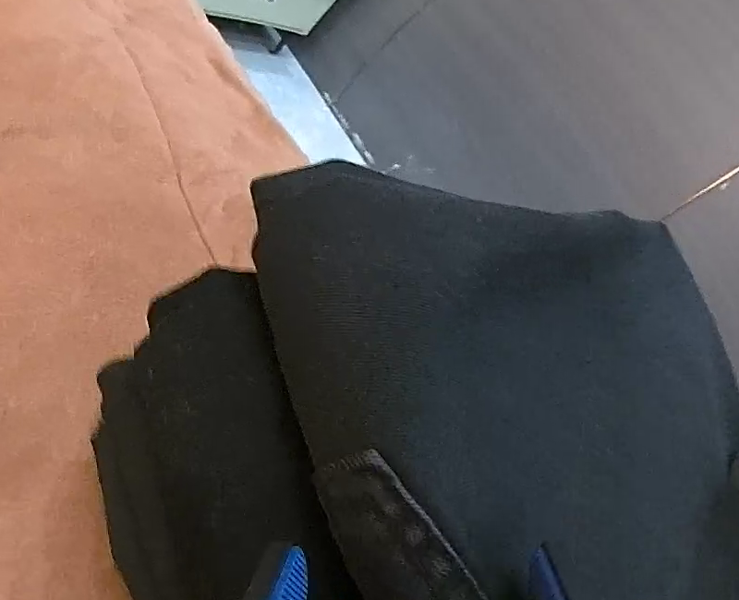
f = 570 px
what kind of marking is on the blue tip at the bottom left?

fine parallel ridges

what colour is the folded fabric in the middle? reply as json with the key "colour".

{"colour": "black"}

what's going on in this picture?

some folded dark fabric sits on a soft orange surface beside a dark panelled surface, with two blue gripper tips poking in at the bottom.

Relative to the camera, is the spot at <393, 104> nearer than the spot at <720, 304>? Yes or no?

No

